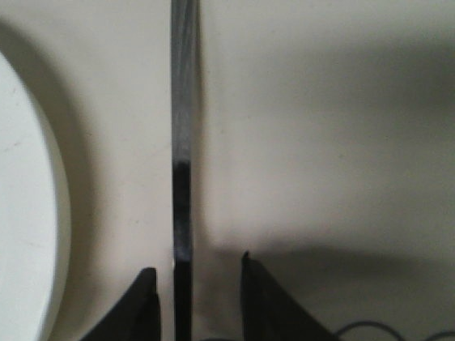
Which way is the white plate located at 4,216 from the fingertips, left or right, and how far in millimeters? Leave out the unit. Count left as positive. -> 78
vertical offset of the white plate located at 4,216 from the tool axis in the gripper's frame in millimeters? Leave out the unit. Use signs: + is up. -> 4
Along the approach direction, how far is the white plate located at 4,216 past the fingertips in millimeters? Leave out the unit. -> 46
